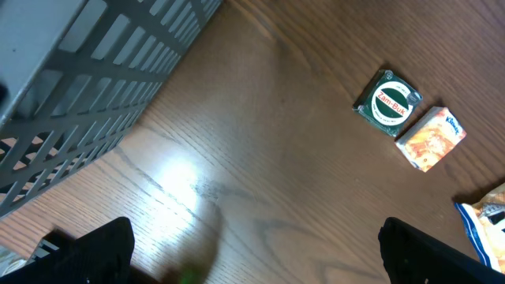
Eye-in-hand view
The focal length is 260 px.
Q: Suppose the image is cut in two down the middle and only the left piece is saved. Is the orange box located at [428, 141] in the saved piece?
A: no
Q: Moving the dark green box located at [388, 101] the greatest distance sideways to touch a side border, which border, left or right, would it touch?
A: left
